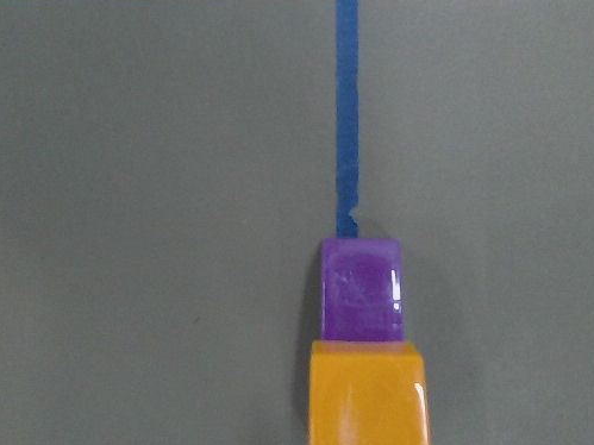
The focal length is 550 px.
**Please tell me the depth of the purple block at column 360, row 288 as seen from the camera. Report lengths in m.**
0.208 meters

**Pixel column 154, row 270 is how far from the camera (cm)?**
24.3 centimeters

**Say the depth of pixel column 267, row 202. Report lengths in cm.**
24.0 centimeters

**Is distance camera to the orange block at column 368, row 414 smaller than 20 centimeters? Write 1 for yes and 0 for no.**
1

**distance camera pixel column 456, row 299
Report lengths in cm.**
23.6 centimeters

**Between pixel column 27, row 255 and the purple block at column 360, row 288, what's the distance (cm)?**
14.6 centimeters

